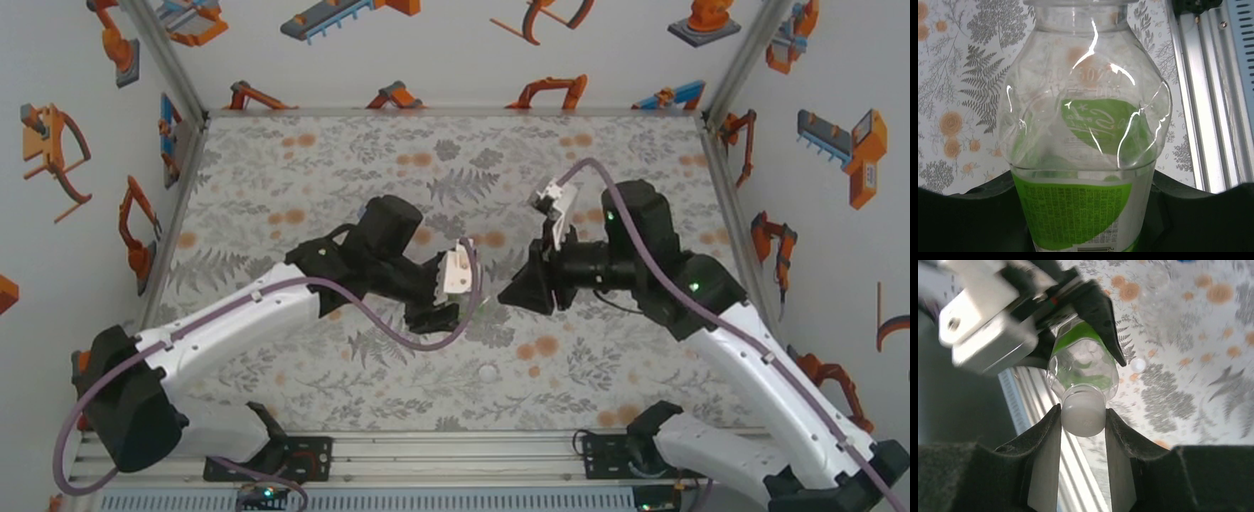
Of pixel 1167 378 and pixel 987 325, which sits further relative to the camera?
pixel 1167 378

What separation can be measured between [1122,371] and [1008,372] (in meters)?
0.29

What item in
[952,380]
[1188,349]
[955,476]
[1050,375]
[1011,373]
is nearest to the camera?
[955,476]

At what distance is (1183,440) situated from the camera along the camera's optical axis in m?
0.35

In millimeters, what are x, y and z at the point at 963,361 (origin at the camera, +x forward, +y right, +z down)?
(105, -63, -12)

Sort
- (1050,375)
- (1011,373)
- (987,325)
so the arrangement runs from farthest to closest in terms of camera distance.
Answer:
1. (1011,373)
2. (1050,375)
3. (987,325)

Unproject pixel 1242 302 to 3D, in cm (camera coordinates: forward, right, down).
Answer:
(36.5, 27.7, -14.7)

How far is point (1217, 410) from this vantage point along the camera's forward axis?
345 millimetres

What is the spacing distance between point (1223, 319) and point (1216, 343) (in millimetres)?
46

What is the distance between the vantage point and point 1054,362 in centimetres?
17.8

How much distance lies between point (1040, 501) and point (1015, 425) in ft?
1.45

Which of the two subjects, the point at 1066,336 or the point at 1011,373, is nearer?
the point at 1066,336

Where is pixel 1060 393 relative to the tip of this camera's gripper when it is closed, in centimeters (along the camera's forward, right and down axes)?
(2.7, -2.1, -1.2)

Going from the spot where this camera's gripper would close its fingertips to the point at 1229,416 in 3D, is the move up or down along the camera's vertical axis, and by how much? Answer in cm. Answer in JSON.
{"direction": "down", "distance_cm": 3.2}

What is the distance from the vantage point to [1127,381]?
1.354 feet

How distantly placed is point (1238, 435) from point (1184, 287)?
29.4 centimetres

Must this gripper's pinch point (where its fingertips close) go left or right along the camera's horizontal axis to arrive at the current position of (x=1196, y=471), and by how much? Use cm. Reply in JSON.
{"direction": "right", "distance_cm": 2.0}

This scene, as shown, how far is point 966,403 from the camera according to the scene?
1.859 feet

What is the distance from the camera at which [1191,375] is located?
371 mm

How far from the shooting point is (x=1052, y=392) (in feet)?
1.56

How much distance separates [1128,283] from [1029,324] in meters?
0.42

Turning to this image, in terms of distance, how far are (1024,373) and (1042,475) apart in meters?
0.46

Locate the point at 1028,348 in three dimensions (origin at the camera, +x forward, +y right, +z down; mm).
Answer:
(112, -32, -20)

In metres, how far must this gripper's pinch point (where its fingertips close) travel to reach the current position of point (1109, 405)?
0.27

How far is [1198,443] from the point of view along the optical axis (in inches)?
13.60

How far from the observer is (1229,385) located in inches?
13.62

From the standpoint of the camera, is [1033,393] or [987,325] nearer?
[987,325]
